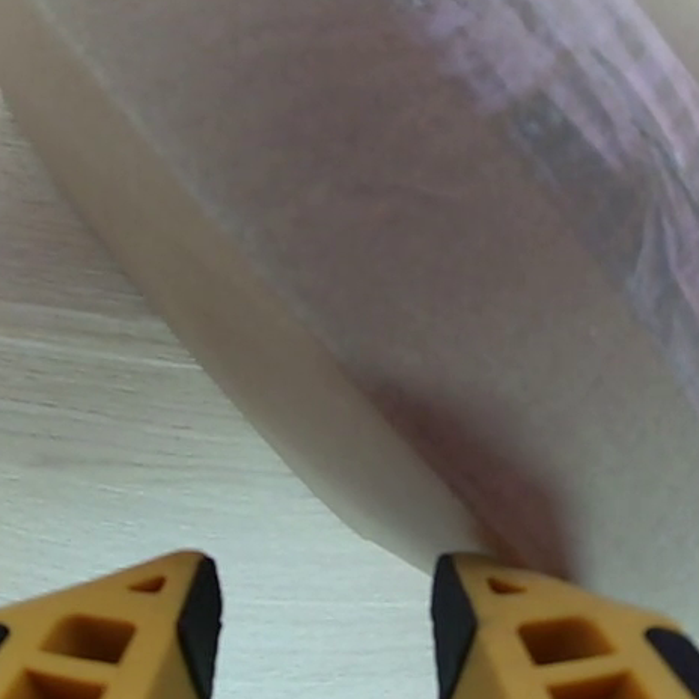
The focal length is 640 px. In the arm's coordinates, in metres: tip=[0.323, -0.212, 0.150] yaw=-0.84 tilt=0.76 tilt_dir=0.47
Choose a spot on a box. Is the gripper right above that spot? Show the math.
Box: at (389, 173)
Where the gripper would land: (231, 487)
Error right in the image ~ -0.001 m
Error up in the image ~ 0.054 m
Image right, in the arm's axes = (cos(yaw), sin(yaw)) = (cos(-0.84), sin(-0.84)) = (0.667, -0.745)
Image up, in the arm's axes = (-sin(yaw), cos(yaw)) = (0.745, 0.667)
Move = error right * image right + error up * image up = -0.001 * (0.667, -0.745) + 0.054 * (0.745, 0.667) = (0.040, 0.037) m
Target = tip + move = (0.323, -0.212) + (0.040, 0.037) = (0.363, -0.175) m
Distance to move = sqrt(0.040**2 + 0.037**2) = 0.054 m
Lined up (within 0.02 m)? 0.054 >= 0.02, so no
